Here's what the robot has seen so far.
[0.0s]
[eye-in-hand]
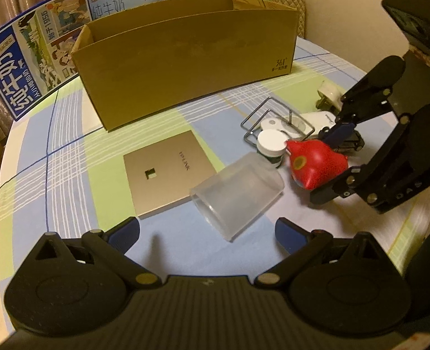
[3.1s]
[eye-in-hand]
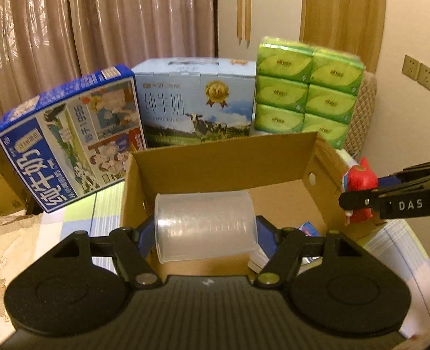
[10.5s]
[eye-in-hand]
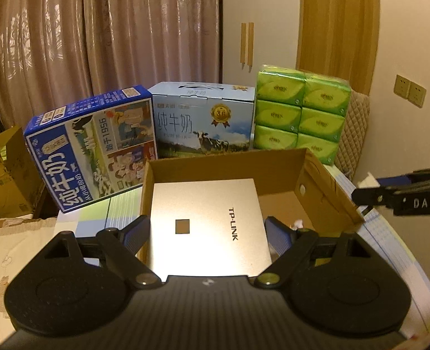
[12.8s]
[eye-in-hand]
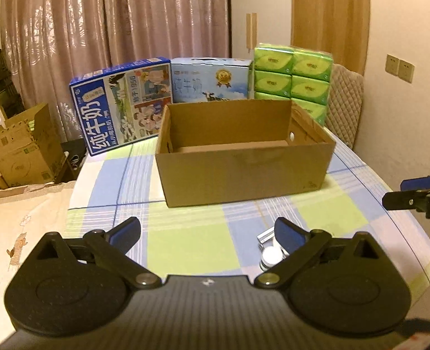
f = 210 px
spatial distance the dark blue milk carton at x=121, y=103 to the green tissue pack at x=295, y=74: 0.537 m.
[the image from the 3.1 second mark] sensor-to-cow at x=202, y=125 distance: 0.438 m.
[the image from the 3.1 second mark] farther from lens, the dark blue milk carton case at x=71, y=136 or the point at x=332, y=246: The dark blue milk carton case at x=71, y=136.
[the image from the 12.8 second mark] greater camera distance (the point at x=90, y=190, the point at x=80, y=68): The point at x=80, y=68.
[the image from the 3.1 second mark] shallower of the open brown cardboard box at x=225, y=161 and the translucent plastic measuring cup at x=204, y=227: The translucent plastic measuring cup.
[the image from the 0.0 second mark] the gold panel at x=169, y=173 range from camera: 0.211 m.
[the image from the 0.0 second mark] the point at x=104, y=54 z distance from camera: 0.181 m.
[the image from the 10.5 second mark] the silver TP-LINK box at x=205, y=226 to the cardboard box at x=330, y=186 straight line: 0.310 m.
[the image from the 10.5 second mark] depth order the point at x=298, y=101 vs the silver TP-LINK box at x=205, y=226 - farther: The point at x=298, y=101.
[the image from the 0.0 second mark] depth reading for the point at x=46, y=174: 0.229 m.
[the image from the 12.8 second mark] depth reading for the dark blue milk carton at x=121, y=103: 0.493 m.
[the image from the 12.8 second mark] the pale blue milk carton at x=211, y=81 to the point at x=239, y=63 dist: 0.100 m.
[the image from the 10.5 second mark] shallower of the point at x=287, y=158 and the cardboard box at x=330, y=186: The cardboard box at x=330, y=186.
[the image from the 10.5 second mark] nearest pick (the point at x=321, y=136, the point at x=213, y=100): The point at x=213, y=100.
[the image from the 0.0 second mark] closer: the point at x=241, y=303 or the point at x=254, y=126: The point at x=241, y=303.
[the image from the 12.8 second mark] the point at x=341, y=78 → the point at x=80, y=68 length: 1.669 m.
